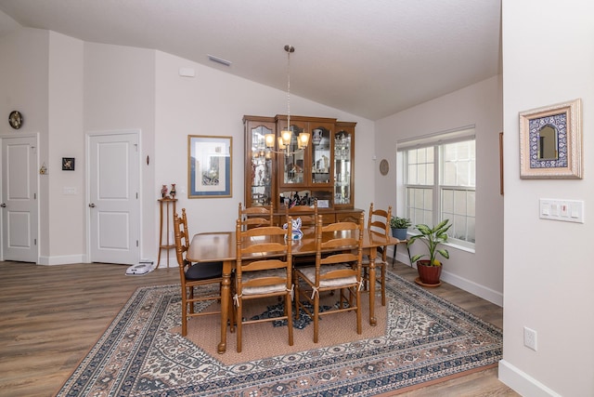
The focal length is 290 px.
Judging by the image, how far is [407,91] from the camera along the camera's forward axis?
3857 millimetres

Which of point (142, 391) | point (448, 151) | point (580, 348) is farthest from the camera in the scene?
point (448, 151)

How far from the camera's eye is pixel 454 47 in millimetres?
2721

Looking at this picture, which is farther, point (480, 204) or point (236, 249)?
point (480, 204)

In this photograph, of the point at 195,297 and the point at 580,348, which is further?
the point at 195,297

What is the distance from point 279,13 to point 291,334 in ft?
9.66

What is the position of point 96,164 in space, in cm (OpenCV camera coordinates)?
(-326, -56, 473)

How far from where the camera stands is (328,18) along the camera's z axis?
8.89 feet

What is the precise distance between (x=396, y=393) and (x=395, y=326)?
869 mm

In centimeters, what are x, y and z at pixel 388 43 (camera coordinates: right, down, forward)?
(90, -153, 288)

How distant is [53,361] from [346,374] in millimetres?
2158

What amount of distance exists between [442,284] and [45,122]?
6298 millimetres

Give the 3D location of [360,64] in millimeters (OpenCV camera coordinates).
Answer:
(747, -1571, 3432)

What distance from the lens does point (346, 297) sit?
3.38 m

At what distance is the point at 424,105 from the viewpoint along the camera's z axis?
411 centimetres

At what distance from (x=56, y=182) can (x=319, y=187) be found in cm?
419

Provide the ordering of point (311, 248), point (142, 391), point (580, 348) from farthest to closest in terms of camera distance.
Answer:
point (311, 248)
point (142, 391)
point (580, 348)

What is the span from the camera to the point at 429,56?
295 centimetres

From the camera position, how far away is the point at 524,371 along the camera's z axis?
1.84 metres

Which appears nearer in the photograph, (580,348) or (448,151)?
(580,348)

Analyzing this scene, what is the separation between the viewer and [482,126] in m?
3.27

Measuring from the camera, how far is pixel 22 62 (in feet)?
15.1

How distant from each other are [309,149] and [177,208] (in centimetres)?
228
